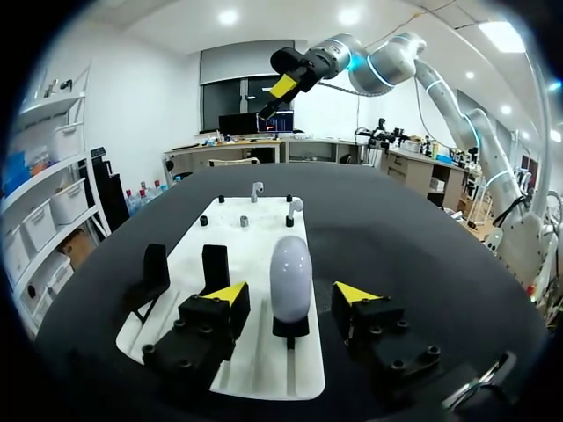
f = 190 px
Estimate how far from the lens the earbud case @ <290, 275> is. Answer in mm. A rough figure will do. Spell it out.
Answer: Eighty-nine millimetres.
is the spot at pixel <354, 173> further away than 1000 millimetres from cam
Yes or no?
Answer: No.
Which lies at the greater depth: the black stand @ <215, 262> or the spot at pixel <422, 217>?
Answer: The spot at pixel <422, 217>.
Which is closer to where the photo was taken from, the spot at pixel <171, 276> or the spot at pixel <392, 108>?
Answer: The spot at pixel <171, 276>.
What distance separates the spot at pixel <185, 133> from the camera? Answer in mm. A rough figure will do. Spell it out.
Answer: Two thousand five hundred forty millimetres.
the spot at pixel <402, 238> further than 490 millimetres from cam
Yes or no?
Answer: No.
